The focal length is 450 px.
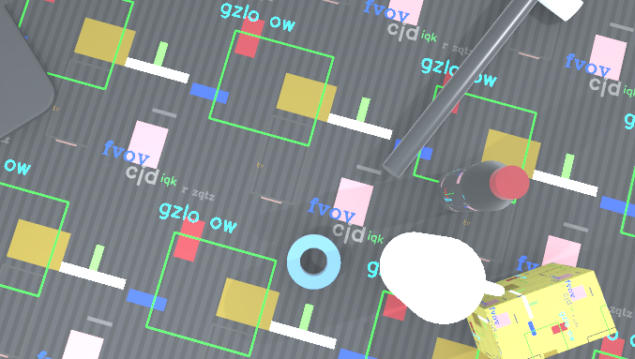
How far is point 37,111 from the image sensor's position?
52.7 centimetres

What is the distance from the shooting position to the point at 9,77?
1.735 feet

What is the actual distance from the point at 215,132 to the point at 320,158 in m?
0.13

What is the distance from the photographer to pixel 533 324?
1.489 ft

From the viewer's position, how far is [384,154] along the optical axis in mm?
543

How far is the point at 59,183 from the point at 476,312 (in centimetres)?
49.9

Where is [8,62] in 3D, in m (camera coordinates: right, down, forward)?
(-0.368, -0.140, 0.530)

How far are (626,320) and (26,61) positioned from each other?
773mm

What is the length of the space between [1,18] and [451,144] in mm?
563

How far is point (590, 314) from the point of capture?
17.96 inches

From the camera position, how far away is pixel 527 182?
0.40 m

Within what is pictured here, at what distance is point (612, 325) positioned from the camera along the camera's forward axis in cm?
45.6

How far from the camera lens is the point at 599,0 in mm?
566

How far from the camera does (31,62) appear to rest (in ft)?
1.74

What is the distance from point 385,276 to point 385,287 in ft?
0.11

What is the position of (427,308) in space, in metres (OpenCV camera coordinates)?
(0.114, 0.135, 0.471)

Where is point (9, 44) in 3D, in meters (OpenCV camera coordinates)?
(-0.368, -0.162, 0.532)
